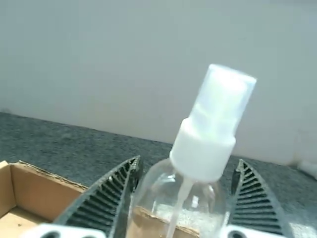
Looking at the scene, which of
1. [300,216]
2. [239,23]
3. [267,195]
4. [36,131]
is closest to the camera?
[267,195]

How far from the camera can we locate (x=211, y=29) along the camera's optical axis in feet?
0.85

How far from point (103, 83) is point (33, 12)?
0.11 m

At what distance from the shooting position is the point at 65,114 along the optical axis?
0.996ft

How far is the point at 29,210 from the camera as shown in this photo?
6.65 inches

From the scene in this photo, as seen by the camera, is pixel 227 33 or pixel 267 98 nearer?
pixel 227 33

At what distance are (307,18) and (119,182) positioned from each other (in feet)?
0.90

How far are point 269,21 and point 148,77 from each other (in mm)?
153

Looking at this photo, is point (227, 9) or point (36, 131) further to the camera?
point (36, 131)

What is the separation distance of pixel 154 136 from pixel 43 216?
17.2 centimetres

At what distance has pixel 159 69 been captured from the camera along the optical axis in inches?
10.92

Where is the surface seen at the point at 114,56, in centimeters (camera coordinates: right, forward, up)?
(-6.1, 27.3, 7.6)

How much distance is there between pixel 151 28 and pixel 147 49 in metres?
0.02

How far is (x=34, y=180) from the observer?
16.1 centimetres

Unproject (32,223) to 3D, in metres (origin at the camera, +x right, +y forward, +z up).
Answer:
(-0.096, 0.163, -0.076)

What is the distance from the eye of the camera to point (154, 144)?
304mm

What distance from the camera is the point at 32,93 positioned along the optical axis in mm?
293

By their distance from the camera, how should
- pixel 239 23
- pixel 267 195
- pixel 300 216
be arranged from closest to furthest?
pixel 267 195, pixel 300 216, pixel 239 23

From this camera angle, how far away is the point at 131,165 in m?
0.11

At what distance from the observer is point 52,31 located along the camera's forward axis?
0.26m

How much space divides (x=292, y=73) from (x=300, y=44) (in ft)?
0.11

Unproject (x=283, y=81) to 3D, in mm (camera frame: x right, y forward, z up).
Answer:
(148, 280, 47)
